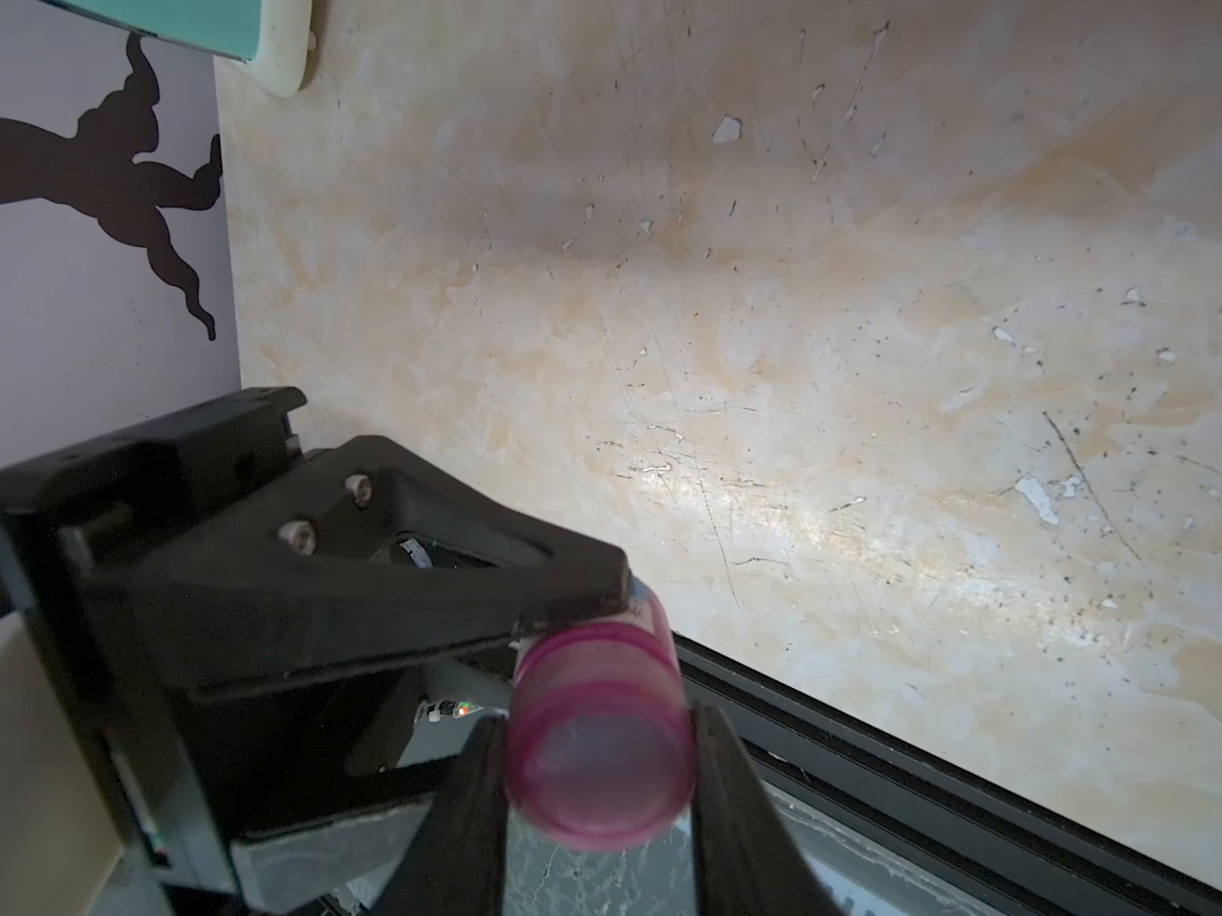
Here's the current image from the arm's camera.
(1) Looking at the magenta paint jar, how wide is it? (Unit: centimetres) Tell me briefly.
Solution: Around 3.1 centimetres, I'd say.
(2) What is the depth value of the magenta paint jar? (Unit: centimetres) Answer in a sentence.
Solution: It's about 8.7 centimetres away.
